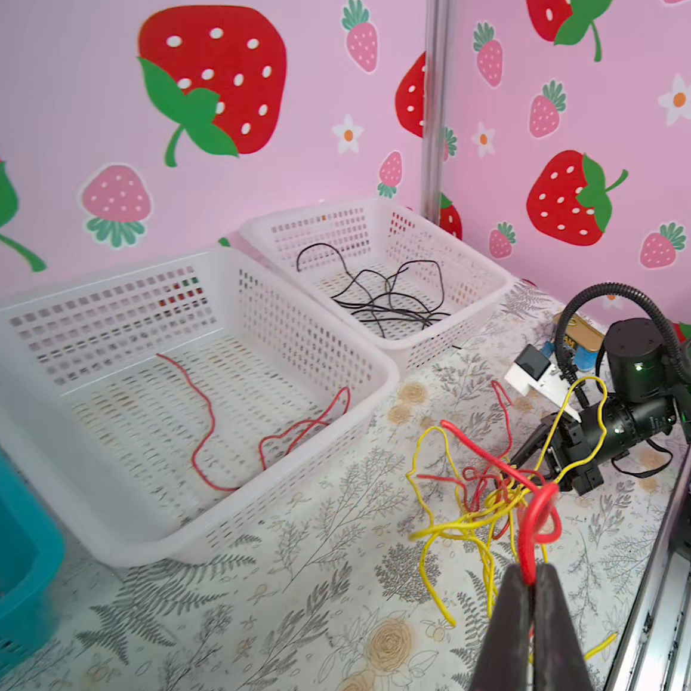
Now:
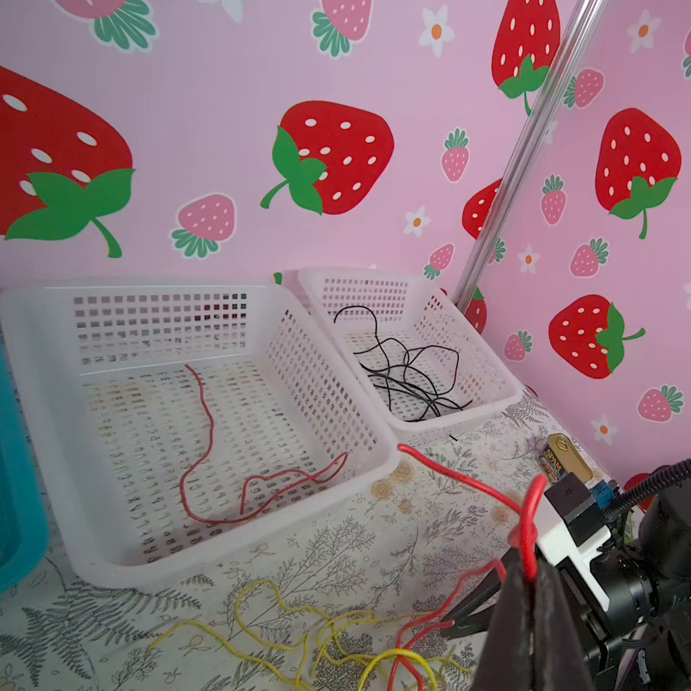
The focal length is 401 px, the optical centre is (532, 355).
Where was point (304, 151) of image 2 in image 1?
[184, 81]
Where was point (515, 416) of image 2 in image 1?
[517, 310]
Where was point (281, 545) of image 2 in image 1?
[315, 490]
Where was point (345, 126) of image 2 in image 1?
[217, 34]
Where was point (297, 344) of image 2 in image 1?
[263, 300]
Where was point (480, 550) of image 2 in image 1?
[511, 440]
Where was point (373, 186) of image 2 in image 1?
[281, 104]
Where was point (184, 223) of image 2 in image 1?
[93, 210]
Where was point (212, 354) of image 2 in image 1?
[186, 339]
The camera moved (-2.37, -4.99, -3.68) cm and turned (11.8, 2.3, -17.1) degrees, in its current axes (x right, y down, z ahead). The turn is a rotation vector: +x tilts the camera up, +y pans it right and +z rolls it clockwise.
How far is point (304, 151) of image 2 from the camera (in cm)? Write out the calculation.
Same point in image 1: (184, 81)
Lens distortion: small, but non-square pixels can throw off triangulation
Estimated depth ≈ 59.3 cm
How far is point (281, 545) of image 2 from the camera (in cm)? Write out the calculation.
Same point in image 1: (315, 490)
Lens distortion: small, but non-square pixels can throw off triangulation
Estimated depth ≈ 44.2 cm
